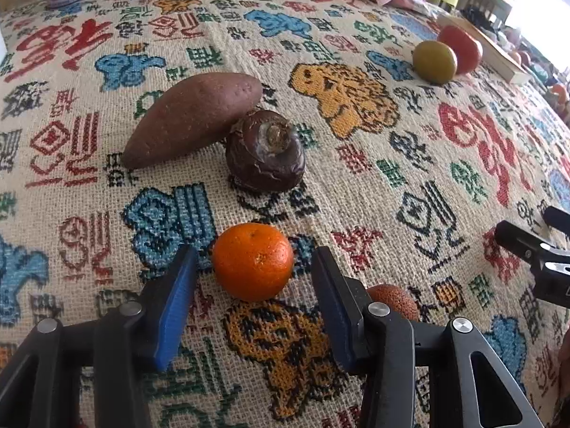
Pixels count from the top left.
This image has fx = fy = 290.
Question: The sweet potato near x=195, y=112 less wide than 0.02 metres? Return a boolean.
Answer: false

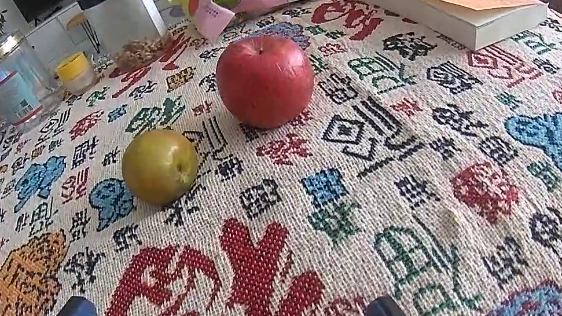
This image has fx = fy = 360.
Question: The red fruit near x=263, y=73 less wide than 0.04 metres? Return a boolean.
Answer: false

